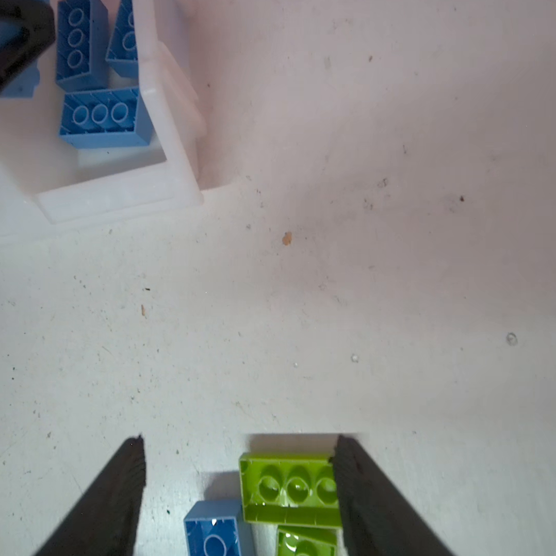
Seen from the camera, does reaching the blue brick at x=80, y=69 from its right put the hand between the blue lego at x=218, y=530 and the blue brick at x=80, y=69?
Yes
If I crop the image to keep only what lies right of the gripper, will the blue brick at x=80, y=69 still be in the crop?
No
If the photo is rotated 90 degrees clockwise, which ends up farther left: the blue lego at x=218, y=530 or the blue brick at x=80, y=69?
The blue lego
